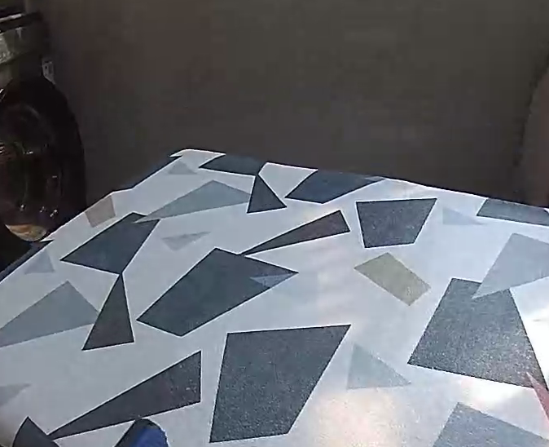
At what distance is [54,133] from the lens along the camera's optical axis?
1.203 meters

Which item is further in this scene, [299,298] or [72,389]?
[299,298]

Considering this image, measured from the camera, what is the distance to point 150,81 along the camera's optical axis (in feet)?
4.357

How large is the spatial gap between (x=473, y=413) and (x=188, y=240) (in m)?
0.404

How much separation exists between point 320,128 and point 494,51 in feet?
1.713

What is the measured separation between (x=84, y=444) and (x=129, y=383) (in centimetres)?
7.1

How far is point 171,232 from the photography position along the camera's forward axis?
64.4cm

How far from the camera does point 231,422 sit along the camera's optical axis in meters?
0.356

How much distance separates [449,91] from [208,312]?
3.470 feet

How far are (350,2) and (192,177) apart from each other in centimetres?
70.9

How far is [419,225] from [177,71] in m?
0.942

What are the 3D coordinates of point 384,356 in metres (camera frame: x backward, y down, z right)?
(-0.399, 0.110, 0.090)

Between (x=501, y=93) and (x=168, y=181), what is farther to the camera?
(x=501, y=93)

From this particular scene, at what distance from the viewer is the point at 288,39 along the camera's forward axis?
1260 mm

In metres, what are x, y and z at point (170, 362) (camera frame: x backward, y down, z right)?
(-0.424, 0.119, -0.094)

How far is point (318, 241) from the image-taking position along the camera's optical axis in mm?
583

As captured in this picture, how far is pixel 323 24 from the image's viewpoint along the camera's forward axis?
1232 millimetres

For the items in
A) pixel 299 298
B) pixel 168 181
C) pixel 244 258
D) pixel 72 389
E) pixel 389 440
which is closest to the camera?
pixel 389 440

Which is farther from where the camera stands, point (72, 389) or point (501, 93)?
point (501, 93)

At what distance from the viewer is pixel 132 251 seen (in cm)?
61.2

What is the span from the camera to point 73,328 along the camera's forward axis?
48.5cm

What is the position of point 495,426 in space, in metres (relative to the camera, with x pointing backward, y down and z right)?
(-0.315, 0.145, 0.157)

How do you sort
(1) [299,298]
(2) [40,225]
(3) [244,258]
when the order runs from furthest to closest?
(2) [40,225]
(3) [244,258]
(1) [299,298]
